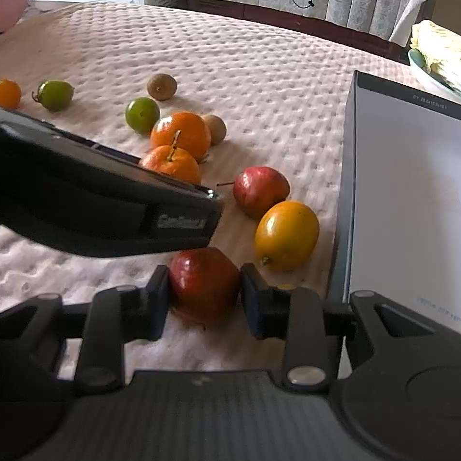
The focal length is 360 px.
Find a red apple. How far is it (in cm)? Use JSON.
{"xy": [260, 188], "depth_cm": 19.9}
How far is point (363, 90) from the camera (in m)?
0.302
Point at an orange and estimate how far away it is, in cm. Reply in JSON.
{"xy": [190, 134], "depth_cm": 22.3}
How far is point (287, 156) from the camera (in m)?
0.259
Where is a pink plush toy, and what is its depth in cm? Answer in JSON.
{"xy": [3, 10], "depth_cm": 39.8}
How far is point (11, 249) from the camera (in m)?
0.180
